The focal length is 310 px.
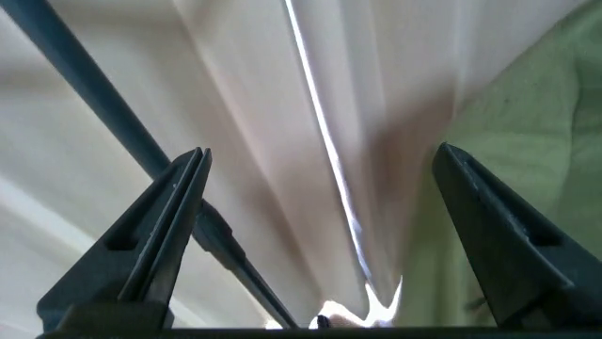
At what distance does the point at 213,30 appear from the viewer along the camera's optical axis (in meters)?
0.360

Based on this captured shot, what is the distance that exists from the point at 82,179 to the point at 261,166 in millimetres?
265

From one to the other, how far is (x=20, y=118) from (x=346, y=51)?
0.377 meters

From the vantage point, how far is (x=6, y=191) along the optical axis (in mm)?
371

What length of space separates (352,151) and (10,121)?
41.9cm

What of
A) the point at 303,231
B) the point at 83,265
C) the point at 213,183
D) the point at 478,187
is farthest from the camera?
the point at 303,231

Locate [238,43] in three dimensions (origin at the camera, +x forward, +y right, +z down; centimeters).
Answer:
(36.3, -7.3, -14.9)

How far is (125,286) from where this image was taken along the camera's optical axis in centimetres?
8.3

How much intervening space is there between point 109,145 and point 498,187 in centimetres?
45.5

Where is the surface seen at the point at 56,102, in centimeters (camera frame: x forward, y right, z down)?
(35.8, -29.0, -7.9)

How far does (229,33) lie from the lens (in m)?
0.356

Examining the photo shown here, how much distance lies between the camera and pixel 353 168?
0.483m

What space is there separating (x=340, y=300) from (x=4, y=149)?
2.832ft

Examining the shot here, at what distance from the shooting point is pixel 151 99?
0.368 m

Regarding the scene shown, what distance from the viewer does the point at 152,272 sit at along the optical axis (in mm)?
92

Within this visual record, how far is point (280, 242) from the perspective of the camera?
681mm

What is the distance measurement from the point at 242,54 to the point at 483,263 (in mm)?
341

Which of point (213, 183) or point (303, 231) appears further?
point (303, 231)

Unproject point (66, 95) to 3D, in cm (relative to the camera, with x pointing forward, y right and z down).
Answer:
(36.2, -28.1, -8.8)

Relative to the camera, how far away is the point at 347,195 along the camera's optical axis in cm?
53.8

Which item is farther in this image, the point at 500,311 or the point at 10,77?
the point at 10,77

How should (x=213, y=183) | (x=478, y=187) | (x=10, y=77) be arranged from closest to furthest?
1. (x=478, y=187)
2. (x=10, y=77)
3. (x=213, y=183)

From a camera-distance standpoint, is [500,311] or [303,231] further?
[303,231]
